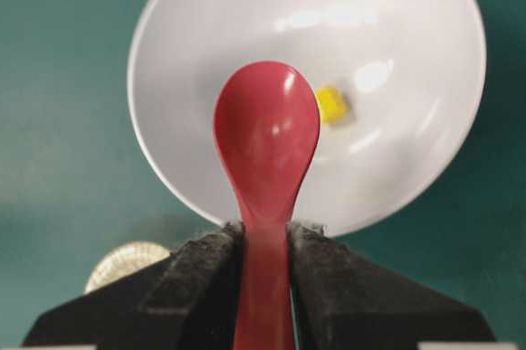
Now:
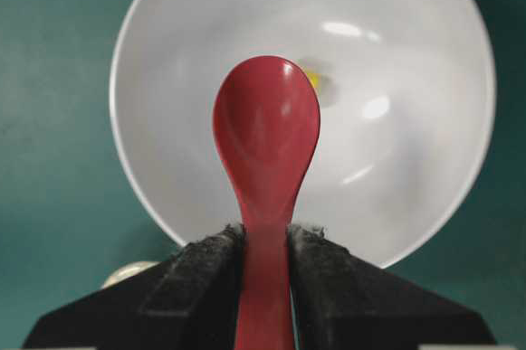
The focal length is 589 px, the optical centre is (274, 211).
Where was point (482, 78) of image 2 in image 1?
[460, 83]
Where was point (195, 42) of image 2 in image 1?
[204, 76]
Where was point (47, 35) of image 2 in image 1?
[72, 86]
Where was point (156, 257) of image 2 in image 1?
hidden
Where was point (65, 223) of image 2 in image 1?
[59, 259]
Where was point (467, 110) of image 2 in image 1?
[448, 114]
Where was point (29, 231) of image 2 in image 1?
[21, 266]
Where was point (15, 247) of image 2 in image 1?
[5, 283]
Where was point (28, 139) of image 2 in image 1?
[37, 177]
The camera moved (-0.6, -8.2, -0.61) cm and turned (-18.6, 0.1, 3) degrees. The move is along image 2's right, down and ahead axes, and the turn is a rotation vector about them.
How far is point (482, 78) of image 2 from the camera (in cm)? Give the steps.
Match in image 1: (460, 83)
Lens distortion: small
With the camera's turn undone = (460, 83) rotated by (18.6, -0.1, -3) degrees = (472, -152)
Disparity in y = -152 − 78 = -230 px
Pixels from centre = -152 − 211 = -363 px
Depth = (focal length × move down − pixels from centre × move ahead) / disparity = (589 × (-8.2) − (-363) × (-0.61)) / (-230) = (-4829.8 − 221.43) / (-230) = -5051.23 / (-230) = 22.0 cm
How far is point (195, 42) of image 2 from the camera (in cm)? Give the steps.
Match in image 1: (204, 76)
Lens distortion: small
With the camera's turn undone = (204, 76) rotated by (18.6, -0.1, -3) degrees = (179, -145)
Disparity in y = -145 − 42 = -187 px
Pixels from centre = -145 − 211 = -356 px
Depth = (focal length × move down − pixels from centre × move ahead) / disparity = (589 × (-8.2) − (-356) × (-0.61)) / (-187) = (-4829.8 − 217.16) / (-187) = -5046.96 / (-187) = 27.0 cm
